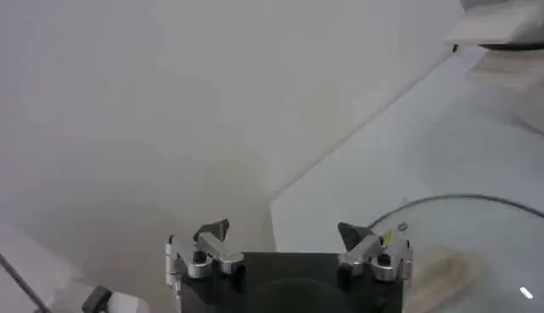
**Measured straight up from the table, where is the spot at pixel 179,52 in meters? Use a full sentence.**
Relative to the table, the height of the spot at pixel 179,52 is 0.400 meters.

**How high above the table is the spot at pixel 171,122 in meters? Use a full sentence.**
Relative to the table, the height of the spot at pixel 171,122 is 0.315 meters.

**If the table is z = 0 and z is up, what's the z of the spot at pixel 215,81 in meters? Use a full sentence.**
Relative to the table, the height of the spot at pixel 215,81 is 0.309 meters.

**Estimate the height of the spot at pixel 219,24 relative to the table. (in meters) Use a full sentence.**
Relative to the table, the height of the spot at pixel 219,24 is 0.381 meters.

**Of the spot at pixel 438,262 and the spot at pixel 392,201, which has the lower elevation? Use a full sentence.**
Of the spot at pixel 438,262 and the spot at pixel 392,201, the spot at pixel 392,201 is lower.

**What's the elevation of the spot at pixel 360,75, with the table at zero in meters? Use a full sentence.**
Measured up from the table, the spot at pixel 360,75 is at 0.103 meters.

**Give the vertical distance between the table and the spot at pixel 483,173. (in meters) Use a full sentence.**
Measured up from the table, the spot at pixel 483,173 is at 0.000 meters.

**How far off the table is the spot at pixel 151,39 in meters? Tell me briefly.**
The spot at pixel 151,39 is 0.453 meters above the table.

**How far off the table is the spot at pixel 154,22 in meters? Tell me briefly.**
The spot at pixel 154,22 is 0.469 meters above the table.

